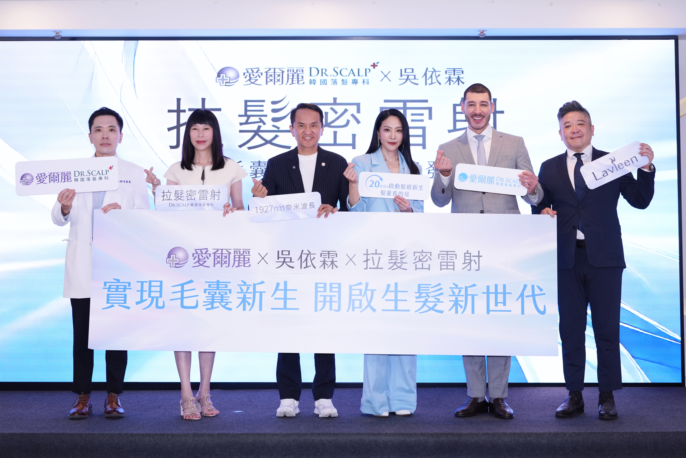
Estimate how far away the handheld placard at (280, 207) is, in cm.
657.0
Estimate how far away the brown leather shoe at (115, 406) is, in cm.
665.4
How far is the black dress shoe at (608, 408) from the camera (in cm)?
670.5
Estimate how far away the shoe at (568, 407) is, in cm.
681.2
